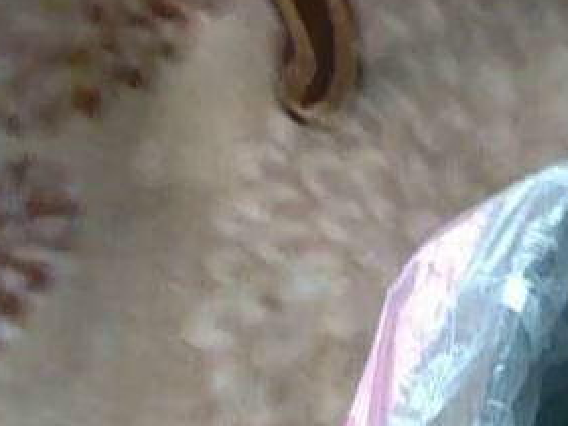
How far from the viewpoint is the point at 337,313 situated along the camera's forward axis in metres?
0.562

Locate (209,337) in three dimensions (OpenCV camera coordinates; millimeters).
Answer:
(-63, 84, 611)

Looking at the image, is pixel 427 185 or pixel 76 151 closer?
pixel 427 185

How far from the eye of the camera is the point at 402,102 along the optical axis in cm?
64.1

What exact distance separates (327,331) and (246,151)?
203 millimetres

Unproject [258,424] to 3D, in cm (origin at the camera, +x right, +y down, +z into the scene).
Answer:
(-2.0, 12.9, 54.6)

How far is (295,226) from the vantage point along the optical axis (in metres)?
0.628

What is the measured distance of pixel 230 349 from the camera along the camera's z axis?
596mm

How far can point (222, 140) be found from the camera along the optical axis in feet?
2.382

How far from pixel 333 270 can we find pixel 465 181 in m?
0.130

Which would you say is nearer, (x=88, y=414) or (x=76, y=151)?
(x=88, y=414)

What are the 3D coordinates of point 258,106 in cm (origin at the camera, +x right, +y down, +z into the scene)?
(-2.3, -8.3, 72.7)

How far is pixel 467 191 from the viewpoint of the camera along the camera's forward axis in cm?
56.4

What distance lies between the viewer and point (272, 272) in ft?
2.016

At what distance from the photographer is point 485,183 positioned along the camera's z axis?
1.841ft

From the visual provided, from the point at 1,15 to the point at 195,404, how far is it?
63.5 cm

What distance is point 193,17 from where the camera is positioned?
85.1cm

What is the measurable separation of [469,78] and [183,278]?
30.7 centimetres

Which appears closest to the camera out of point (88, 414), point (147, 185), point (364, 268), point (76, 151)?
point (364, 268)

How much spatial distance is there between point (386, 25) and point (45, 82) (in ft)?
1.472

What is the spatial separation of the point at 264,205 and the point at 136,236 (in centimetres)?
14.1

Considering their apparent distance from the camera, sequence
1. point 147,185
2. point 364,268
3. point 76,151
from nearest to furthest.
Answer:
point 364,268 < point 147,185 < point 76,151

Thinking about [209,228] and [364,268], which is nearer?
[364,268]
